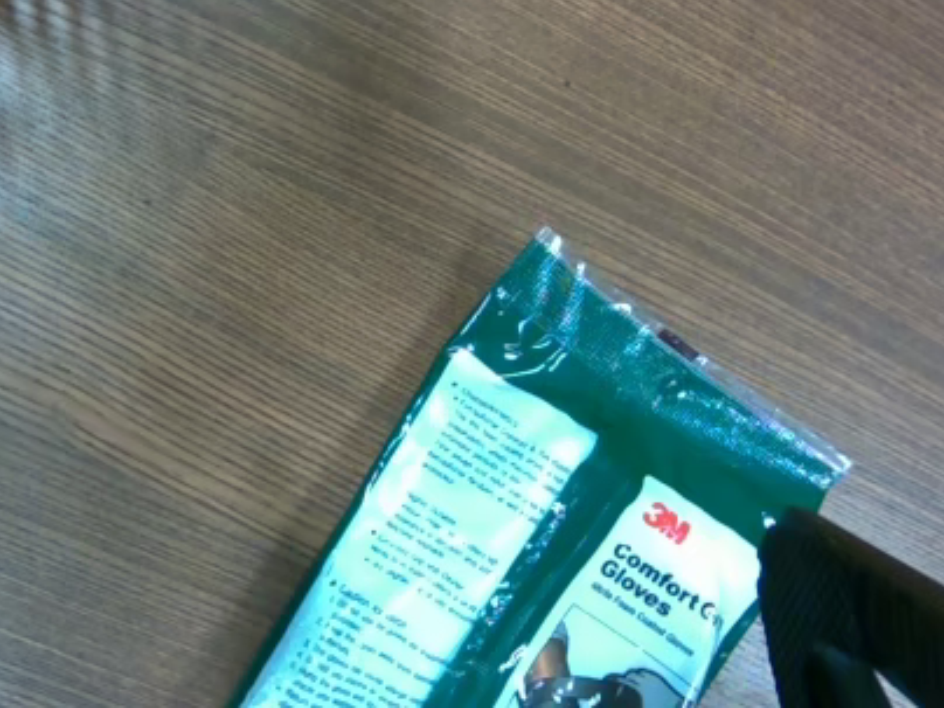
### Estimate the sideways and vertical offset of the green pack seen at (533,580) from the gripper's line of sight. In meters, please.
0.052 m to the right and 0.111 m down should do it.

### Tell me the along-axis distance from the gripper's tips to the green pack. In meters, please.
Close to 0.100 m.

